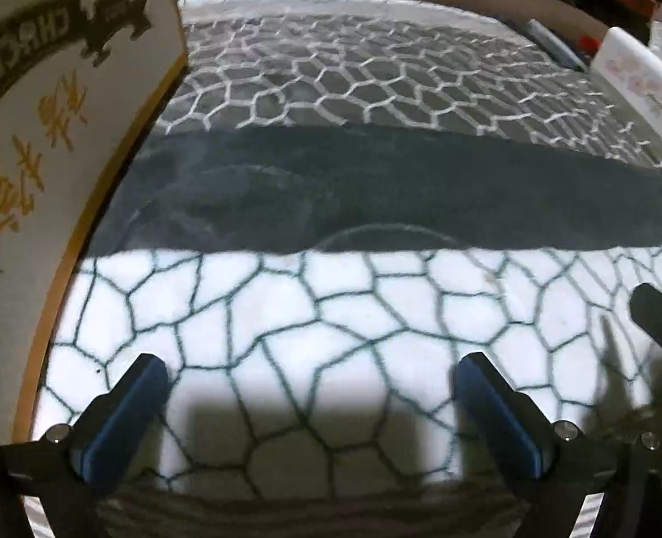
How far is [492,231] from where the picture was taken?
15.9 cm

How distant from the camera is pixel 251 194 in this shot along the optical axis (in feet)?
0.520

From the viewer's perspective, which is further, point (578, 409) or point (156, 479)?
point (578, 409)

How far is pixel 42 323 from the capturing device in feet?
0.331

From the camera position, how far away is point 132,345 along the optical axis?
11.4cm

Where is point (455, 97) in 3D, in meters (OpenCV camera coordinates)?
(0.095, -0.127, 0.229)

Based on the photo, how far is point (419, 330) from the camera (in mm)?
129

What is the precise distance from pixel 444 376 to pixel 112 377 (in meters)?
0.122

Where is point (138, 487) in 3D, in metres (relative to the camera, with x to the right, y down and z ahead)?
(-0.063, 0.074, 0.088)

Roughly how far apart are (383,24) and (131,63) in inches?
11.20

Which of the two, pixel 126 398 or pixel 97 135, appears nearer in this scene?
pixel 126 398

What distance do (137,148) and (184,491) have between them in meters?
0.179

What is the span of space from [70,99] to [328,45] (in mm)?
231

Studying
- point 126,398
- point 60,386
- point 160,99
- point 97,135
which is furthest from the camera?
point 160,99

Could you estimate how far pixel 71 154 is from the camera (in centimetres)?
11.0

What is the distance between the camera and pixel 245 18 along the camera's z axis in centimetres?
30.2

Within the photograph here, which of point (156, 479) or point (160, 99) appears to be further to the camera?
point (160, 99)

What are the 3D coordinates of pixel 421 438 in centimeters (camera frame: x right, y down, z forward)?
(3.1, 5.8, 10.7)

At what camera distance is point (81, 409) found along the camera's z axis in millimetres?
98

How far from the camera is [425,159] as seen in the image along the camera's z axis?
183 millimetres

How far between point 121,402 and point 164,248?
0.078 metres

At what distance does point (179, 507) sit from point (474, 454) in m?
0.101

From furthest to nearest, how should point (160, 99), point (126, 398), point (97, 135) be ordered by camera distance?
point (160, 99), point (97, 135), point (126, 398)
